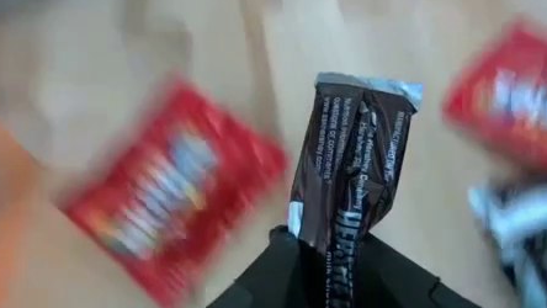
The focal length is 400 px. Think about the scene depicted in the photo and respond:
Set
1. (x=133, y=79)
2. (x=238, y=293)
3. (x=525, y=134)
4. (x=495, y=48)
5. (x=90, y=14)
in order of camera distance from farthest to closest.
(x=90, y=14) > (x=133, y=79) > (x=495, y=48) > (x=525, y=134) > (x=238, y=293)

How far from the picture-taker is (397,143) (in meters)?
0.108

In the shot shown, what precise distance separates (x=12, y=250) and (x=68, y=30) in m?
0.142

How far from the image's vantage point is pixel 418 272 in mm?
77

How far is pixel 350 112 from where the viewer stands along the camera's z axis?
0.367 ft

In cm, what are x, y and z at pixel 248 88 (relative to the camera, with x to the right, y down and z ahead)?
(-1.3, -3.4, 21.2)

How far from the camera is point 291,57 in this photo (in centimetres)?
21.7

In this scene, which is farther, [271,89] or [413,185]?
[271,89]

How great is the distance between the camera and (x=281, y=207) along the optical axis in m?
0.176

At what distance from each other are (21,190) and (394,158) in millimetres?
174

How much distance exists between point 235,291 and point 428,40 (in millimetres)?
185

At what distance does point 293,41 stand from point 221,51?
0.041 meters

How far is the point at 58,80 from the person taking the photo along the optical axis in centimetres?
23.5

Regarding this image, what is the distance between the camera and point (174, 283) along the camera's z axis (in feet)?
0.535

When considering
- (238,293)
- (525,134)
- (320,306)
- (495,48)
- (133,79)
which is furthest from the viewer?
(133,79)

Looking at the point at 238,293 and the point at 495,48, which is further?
the point at 495,48

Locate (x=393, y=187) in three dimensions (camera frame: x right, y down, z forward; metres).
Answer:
(0.032, 0.009, 0.104)

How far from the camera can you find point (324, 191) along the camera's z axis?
0.103m

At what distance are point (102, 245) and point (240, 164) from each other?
0.227ft

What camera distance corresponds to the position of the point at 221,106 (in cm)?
20.8

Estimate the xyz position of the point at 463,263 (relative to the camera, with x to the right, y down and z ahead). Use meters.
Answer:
(0.075, 0.043, 0.152)

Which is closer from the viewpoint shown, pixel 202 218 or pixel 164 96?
pixel 202 218

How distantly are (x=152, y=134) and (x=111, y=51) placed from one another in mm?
81
